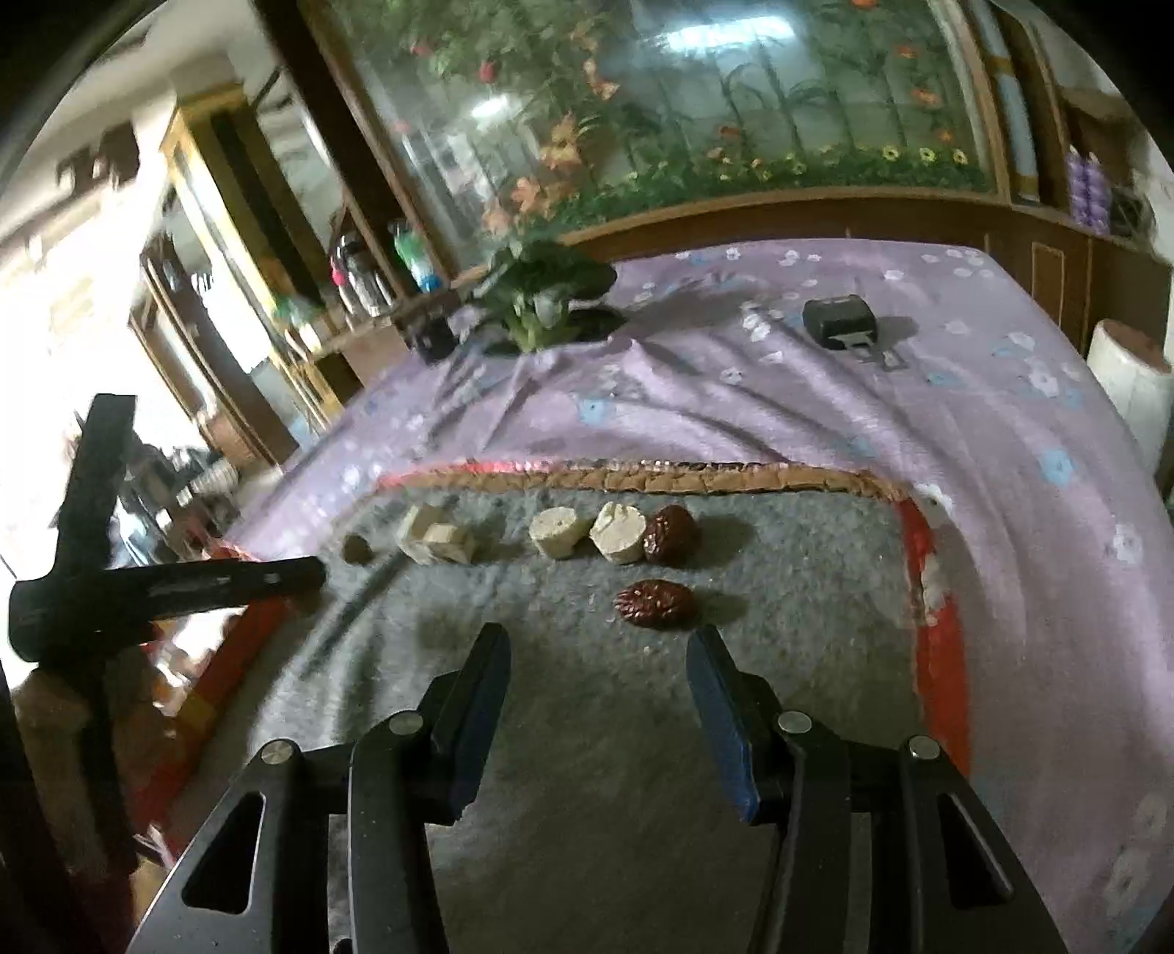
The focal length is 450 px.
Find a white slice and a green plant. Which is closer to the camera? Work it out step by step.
White slice: pixel (617, 534), depth ≈ 20.1 cm
Green plant: pixel (527, 296), depth ≈ 38.5 cm
Comparison: 20.1 < 38.5
Answer: white slice
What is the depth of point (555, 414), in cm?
32.6
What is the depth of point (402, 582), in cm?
25.4
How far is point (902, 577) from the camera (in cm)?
14.0
